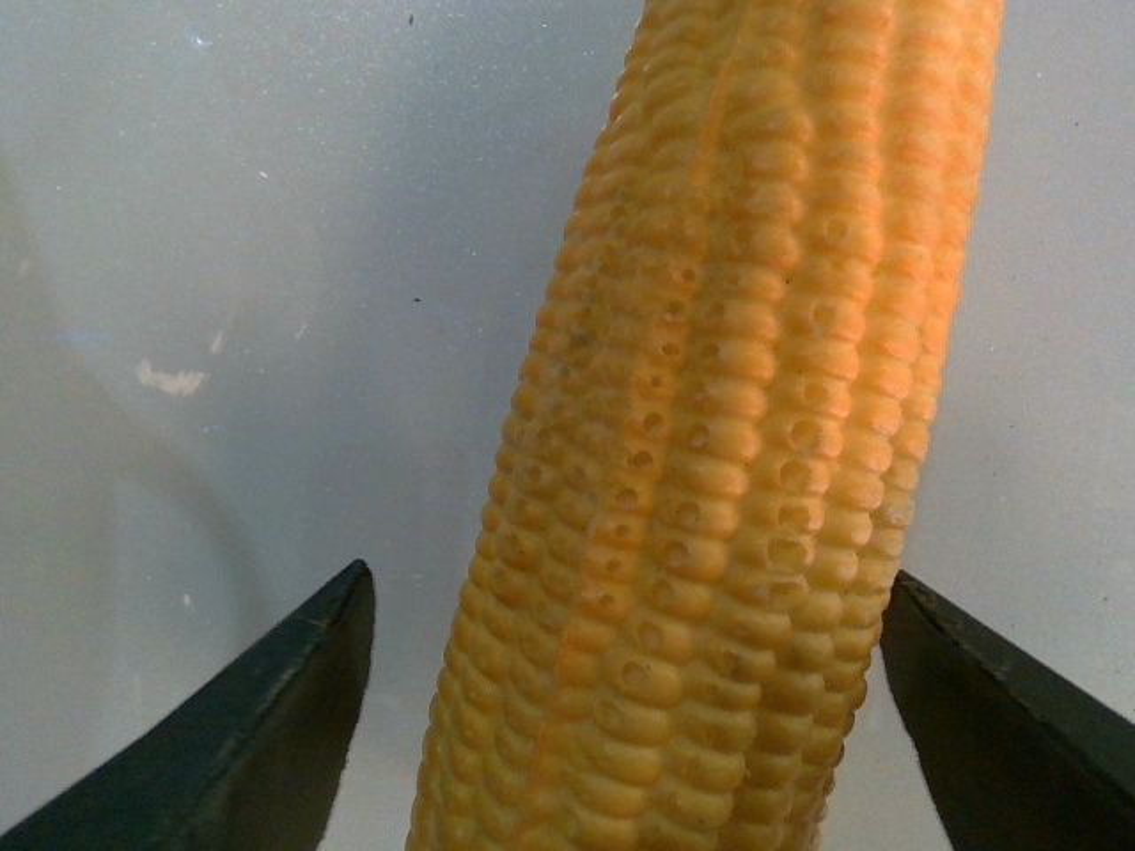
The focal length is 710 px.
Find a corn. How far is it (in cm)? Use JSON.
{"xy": [676, 593], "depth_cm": 6.8}
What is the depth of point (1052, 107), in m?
0.11
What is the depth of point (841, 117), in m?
0.07
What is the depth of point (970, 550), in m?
0.11
